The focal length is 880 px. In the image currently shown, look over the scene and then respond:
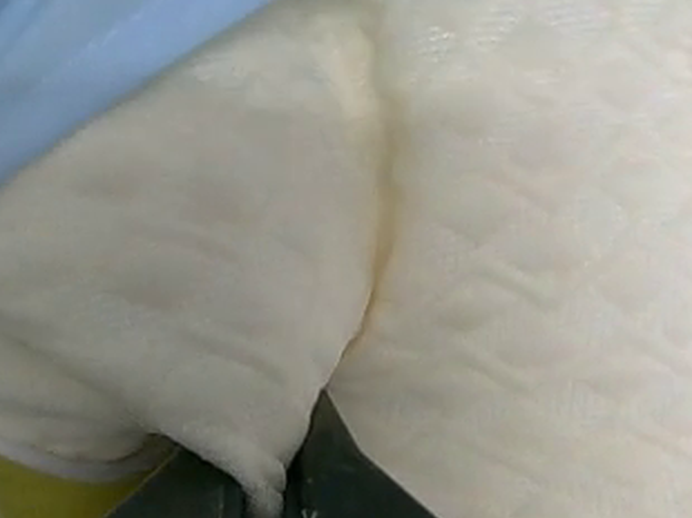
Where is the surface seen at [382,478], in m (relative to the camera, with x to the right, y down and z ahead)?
(0.004, 0.025, 0.099)

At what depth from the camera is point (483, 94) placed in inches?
6.70

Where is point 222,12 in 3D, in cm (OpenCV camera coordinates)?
(-2.2, -4.4, 15.4)

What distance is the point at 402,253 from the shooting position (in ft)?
0.58

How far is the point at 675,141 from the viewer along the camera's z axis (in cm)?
17.8

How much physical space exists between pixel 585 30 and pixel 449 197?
41 millimetres

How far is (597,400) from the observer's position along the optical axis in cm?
17.5

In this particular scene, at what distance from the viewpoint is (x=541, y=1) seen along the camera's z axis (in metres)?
0.17

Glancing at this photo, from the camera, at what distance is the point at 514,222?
17.3 centimetres

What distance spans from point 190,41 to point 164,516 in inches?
3.61

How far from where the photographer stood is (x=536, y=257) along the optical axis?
0.570 ft

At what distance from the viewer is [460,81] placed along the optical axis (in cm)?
17.0

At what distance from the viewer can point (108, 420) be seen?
0.400 feet

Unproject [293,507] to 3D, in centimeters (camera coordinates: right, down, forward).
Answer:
(-0.6, 2.6, 9.3)
